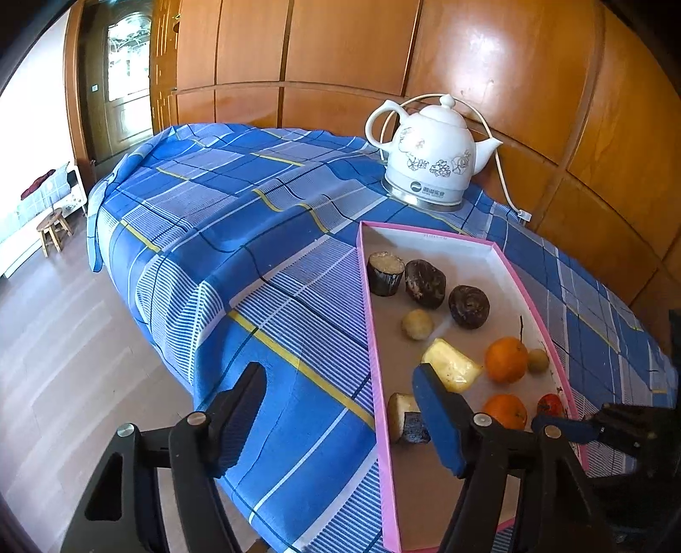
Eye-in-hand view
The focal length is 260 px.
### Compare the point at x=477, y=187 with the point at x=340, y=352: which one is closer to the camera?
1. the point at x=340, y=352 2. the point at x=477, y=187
1

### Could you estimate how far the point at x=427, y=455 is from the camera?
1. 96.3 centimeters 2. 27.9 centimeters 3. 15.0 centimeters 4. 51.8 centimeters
3

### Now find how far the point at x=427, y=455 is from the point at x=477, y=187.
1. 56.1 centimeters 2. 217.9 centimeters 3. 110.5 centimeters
1

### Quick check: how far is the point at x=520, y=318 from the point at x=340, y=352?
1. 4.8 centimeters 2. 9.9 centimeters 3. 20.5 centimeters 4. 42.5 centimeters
3

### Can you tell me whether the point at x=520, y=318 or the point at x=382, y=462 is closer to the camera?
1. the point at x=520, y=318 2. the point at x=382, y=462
2

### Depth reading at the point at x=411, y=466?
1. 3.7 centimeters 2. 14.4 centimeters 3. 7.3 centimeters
2

